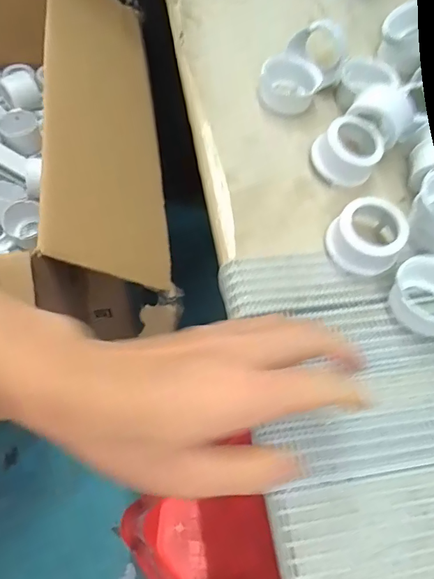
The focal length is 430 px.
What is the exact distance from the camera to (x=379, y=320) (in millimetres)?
303

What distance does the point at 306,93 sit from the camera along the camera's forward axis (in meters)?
0.374

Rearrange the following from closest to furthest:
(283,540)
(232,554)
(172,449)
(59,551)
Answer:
1. (172,449)
2. (283,540)
3. (232,554)
4. (59,551)

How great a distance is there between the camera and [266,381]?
0.598 ft

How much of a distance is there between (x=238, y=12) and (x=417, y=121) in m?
0.235

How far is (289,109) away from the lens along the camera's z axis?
0.387 m

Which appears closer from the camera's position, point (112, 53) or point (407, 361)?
point (407, 361)

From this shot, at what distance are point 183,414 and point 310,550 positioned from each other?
12.6 cm

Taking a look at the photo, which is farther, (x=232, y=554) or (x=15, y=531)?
(x=15, y=531)

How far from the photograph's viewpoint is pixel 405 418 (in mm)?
273

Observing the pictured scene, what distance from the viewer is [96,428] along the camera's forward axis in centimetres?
16.7

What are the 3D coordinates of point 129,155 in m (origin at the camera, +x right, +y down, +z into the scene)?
(-0.187, -0.285, 0.920)

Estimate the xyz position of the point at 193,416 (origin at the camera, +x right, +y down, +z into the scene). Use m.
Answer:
(-0.009, 0.050, 0.171)

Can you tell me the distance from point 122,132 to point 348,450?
78.5cm

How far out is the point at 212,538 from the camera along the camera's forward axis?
1.532ft

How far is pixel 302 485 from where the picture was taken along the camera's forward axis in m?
0.246

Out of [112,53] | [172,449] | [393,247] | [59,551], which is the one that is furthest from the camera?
[59,551]

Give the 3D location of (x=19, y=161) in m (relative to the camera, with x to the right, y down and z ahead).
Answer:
(-0.294, -0.191, 0.643)

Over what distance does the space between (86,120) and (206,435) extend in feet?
2.592

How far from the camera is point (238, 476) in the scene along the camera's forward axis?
184 mm

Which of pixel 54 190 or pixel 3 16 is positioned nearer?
pixel 3 16

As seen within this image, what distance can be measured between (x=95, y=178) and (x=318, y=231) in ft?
2.349

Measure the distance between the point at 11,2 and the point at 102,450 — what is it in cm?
82.8
